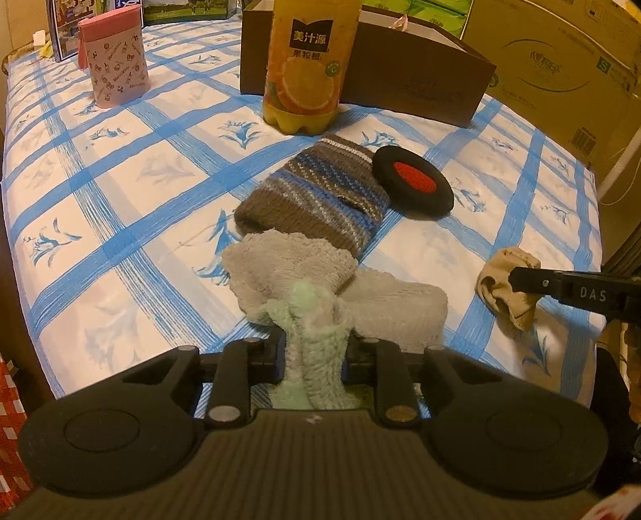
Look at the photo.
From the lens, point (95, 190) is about 21.7 cm away.
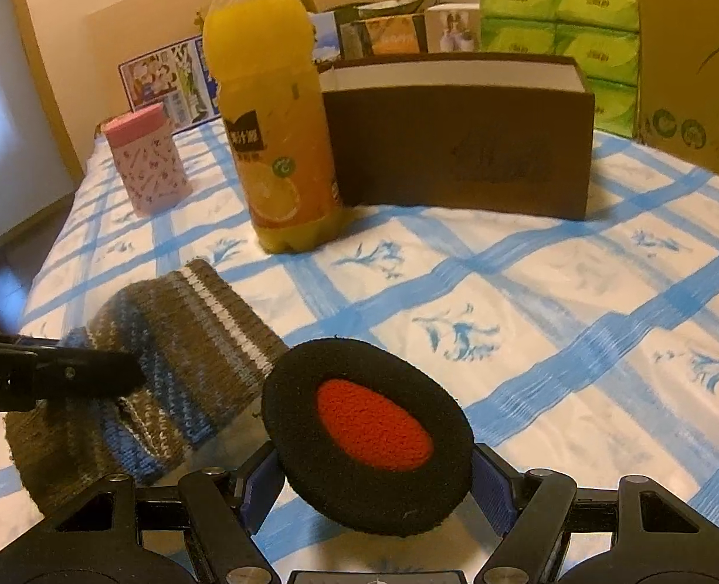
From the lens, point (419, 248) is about 35.2 cm away.
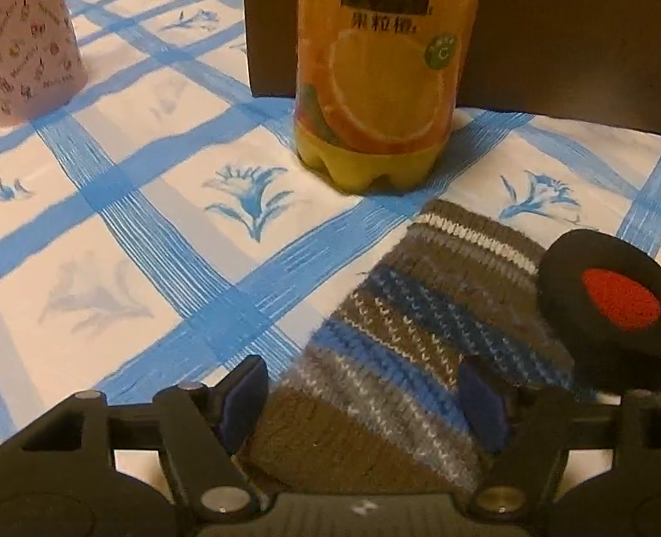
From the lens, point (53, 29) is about 26.2 cm away.
